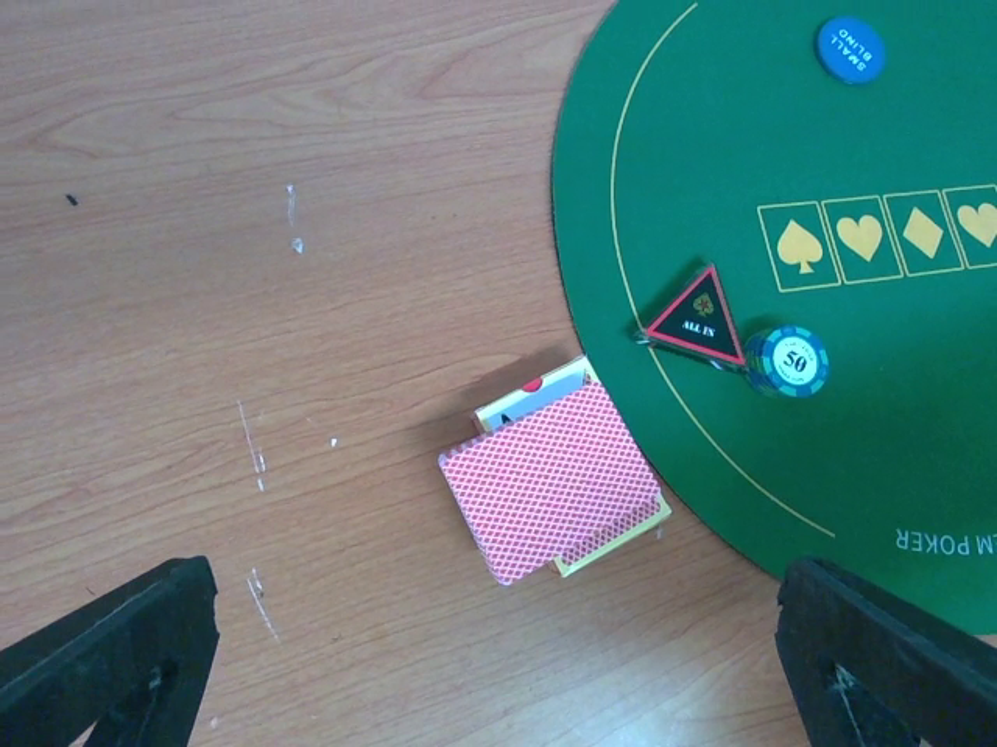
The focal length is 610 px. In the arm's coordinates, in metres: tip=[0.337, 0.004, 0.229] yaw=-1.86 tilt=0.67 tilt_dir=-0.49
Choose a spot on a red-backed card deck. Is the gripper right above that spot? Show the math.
Red-backed card deck: pixel (552, 486)
Spot straight below the gripper: (429, 539)
Gap right in the picture ~ 0.055 m
Gap up in the picture ~ 0.025 m
Picture right, in the arm's axes = (cos(yaw), sin(yaw)) = (cos(-1.86), sin(-1.86)) = (-0.285, -0.958)
Picture up, in the arm's axes = (-sin(yaw), cos(yaw)) = (0.958, -0.285)
Move = gap right * picture right + gap up * picture up = 0.055 * (-0.285, -0.958) + 0.025 * (0.958, -0.285) = (0.008, -0.060) m
Target = tip + move = (0.337, 0.004) + (0.008, -0.060) = (0.345, -0.056) m
Distance to move = sqrt(0.008**2 + (-0.060)**2) = 0.061 m
Lined up (within 0.02 m)? 0.061 >= 0.02, so no
